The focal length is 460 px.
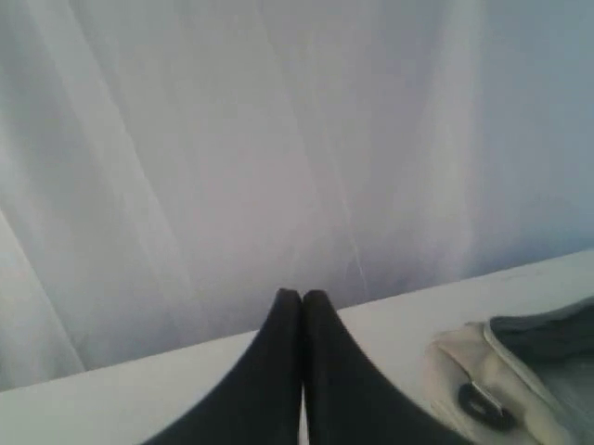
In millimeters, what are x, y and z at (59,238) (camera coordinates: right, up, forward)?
(-382, -60, 747)

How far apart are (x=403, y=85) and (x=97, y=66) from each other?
0.451m

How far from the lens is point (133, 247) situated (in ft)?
2.505

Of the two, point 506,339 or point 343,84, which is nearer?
point 506,339

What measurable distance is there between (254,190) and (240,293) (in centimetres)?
19.7

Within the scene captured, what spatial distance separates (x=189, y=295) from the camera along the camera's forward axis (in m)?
0.807

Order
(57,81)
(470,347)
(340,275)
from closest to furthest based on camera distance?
(470,347) → (57,81) → (340,275)

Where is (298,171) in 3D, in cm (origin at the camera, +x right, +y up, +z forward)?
(0.4, 5.0, 74.2)

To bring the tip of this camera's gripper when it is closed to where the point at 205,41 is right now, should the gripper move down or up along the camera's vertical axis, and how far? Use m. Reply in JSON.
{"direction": "up", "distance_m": 0.262}

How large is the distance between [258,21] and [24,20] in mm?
321

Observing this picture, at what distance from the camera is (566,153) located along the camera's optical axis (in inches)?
30.47

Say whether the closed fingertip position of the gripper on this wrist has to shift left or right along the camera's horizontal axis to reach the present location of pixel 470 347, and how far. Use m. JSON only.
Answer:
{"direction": "right", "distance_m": 0.154}

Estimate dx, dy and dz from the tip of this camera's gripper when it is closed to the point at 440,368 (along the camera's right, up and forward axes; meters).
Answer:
(0.122, -0.110, 0.273)

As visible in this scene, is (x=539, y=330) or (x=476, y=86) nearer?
(x=539, y=330)

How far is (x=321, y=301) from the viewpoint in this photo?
0.356ft

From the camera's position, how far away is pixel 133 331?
824 mm

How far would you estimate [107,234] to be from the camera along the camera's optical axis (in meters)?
0.751

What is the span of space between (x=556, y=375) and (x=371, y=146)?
404mm

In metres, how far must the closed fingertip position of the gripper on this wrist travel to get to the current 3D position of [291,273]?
0.698

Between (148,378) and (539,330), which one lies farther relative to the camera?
(148,378)

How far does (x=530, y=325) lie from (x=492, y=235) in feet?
1.278

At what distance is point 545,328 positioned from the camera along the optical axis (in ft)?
1.517

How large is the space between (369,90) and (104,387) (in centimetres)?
64.6

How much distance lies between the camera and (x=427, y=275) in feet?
2.788

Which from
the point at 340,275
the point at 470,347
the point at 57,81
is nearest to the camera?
the point at 470,347

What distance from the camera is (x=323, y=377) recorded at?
7.7cm

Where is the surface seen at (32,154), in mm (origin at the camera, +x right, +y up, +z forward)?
(-397, 72, 695)
